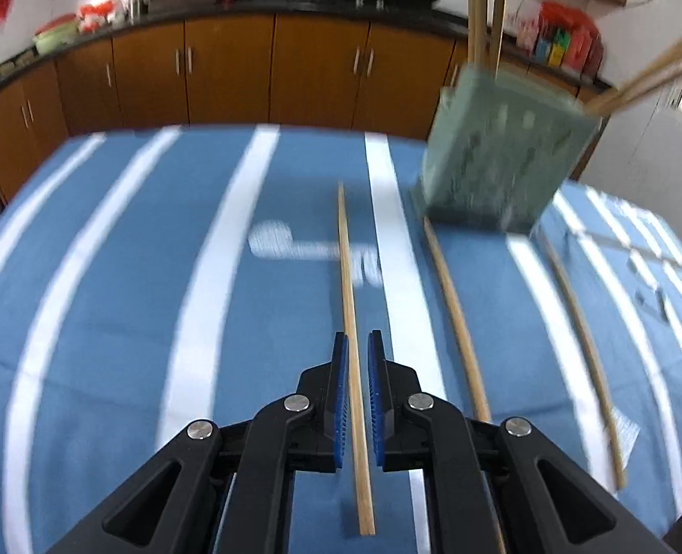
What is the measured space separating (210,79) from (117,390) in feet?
4.35

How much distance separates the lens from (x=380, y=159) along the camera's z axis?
32.7cm

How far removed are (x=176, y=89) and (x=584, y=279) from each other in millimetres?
1479

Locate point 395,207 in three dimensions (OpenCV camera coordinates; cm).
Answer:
(4.8, -6.2, 27.4)

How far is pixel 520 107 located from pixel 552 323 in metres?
0.17

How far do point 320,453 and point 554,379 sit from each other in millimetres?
192

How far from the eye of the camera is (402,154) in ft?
1.12

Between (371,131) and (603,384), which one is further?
(371,131)

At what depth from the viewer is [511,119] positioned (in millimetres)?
179

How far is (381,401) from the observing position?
0.270 feet

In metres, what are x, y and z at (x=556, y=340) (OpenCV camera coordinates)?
(0.165, 0.052, 0.198)

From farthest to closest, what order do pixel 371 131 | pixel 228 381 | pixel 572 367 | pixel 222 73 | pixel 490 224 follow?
pixel 371 131
pixel 222 73
pixel 490 224
pixel 572 367
pixel 228 381

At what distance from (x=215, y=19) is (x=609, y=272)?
1397 mm

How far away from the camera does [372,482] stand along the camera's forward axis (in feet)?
0.43

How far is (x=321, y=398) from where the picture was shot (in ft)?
0.28

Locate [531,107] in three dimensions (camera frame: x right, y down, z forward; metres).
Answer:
(0.133, -0.119, 0.168)

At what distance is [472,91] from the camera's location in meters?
0.17

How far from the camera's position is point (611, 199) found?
41.5 centimetres

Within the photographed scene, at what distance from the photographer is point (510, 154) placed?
0.669 ft

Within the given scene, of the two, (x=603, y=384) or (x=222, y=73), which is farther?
(x=222, y=73)

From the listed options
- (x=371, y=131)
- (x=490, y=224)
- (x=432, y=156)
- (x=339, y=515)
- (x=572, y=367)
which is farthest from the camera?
(x=371, y=131)

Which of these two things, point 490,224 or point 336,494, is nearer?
point 336,494

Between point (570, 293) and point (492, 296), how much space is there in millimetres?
92
